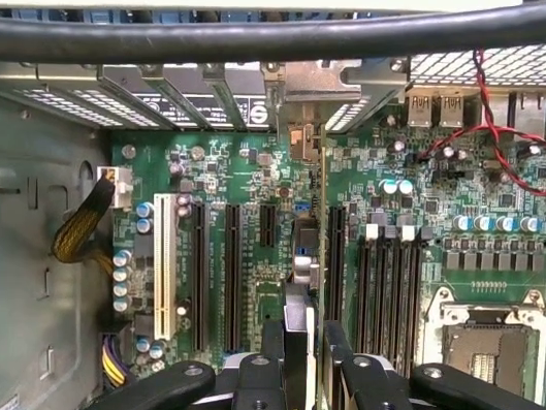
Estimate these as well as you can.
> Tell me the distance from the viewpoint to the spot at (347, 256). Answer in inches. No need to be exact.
10 inches.
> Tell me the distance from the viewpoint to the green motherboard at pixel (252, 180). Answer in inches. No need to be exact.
10 inches.
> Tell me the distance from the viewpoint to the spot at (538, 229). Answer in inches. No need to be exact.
10 inches.
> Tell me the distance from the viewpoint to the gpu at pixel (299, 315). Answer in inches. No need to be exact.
6 inches.
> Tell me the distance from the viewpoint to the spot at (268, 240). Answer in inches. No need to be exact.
9 inches.
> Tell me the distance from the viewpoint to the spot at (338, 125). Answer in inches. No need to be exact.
9 inches.
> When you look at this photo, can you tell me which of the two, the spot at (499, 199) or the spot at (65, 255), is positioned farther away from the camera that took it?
The spot at (499, 199).
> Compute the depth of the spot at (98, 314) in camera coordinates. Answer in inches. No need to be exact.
10 inches.
